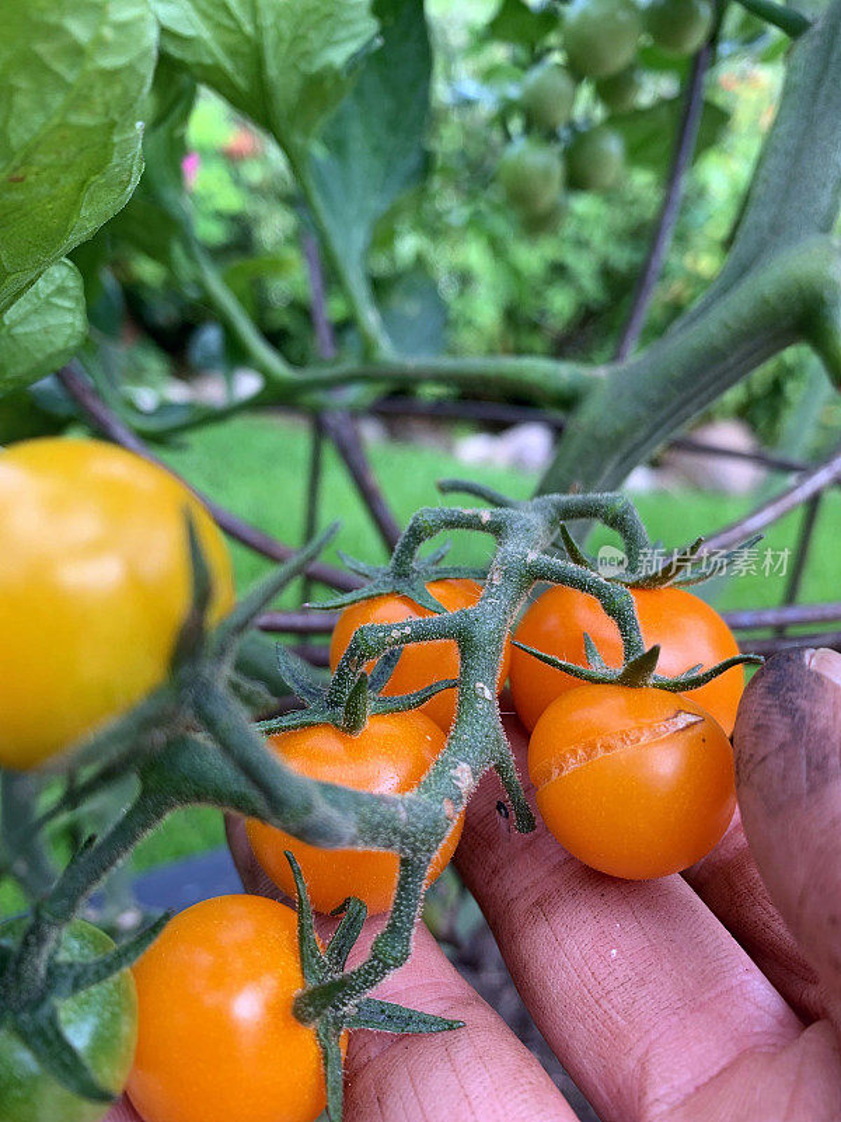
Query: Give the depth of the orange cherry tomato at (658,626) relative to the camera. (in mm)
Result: Around 172 millimetres.
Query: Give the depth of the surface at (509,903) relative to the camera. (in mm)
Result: Around 184 millimetres.
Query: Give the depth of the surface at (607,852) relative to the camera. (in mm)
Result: Around 166 millimetres.
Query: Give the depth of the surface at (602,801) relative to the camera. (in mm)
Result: Around 163 millimetres.
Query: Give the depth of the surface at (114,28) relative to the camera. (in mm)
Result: Around 139 millimetres.
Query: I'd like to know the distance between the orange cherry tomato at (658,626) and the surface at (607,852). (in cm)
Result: Around 2.7 centimetres.
